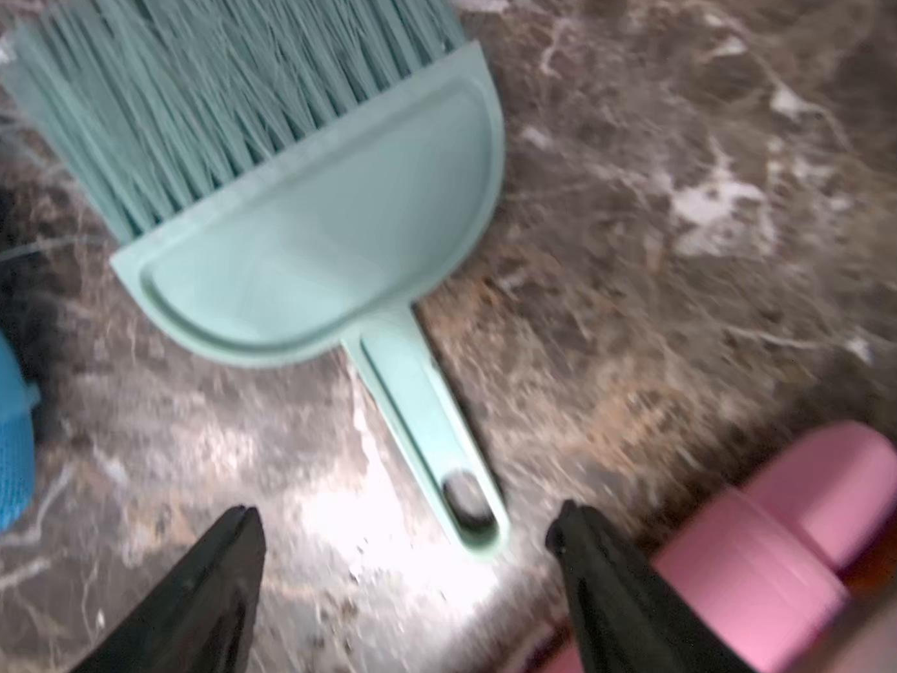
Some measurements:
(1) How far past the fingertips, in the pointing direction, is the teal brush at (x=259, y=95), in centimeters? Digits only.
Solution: 7.8
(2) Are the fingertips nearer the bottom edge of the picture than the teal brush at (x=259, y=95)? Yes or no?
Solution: yes
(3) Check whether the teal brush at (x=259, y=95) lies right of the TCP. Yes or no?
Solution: no
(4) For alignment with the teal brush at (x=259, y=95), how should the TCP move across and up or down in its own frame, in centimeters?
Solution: 4.5 to the left, 7.5 up
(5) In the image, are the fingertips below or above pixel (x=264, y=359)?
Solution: below
